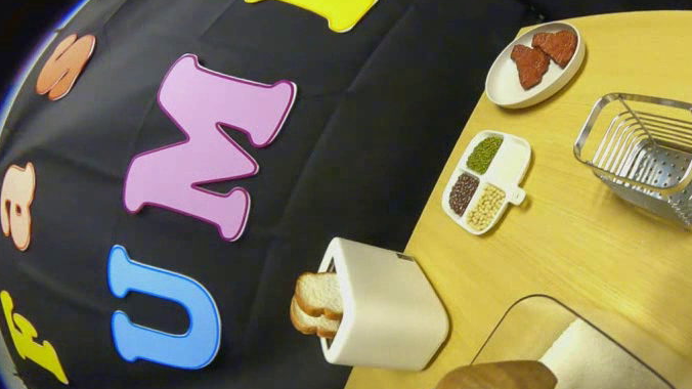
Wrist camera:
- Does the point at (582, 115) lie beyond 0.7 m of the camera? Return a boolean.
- false
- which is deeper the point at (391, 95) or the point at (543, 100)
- the point at (391, 95)
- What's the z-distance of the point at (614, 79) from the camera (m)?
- 0.286 m
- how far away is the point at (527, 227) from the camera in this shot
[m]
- 0.343 m
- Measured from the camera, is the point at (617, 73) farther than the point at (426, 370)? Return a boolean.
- false
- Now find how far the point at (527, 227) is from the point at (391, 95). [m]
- 0.463 m
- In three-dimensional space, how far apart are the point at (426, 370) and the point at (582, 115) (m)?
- 0.473 m
